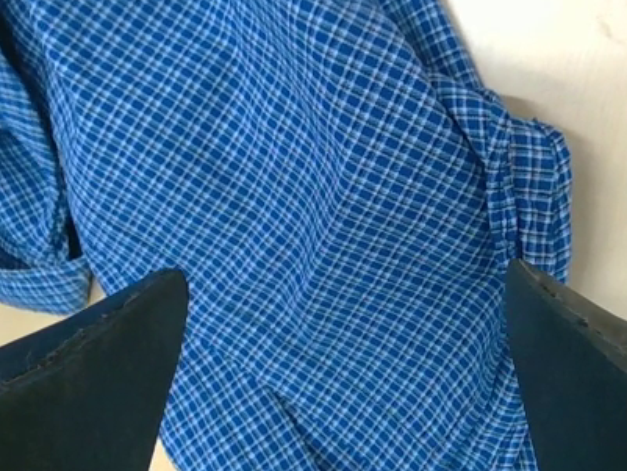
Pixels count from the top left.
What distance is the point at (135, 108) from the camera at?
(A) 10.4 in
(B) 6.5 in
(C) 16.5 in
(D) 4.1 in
A
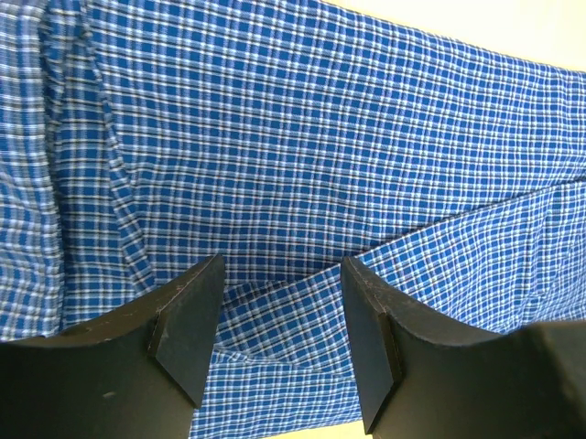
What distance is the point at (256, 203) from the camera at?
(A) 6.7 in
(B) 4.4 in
A
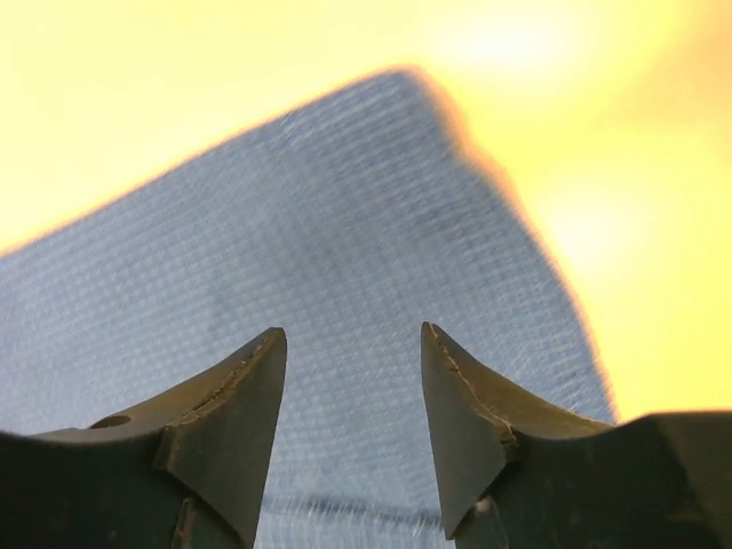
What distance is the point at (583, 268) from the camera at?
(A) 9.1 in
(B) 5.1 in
A
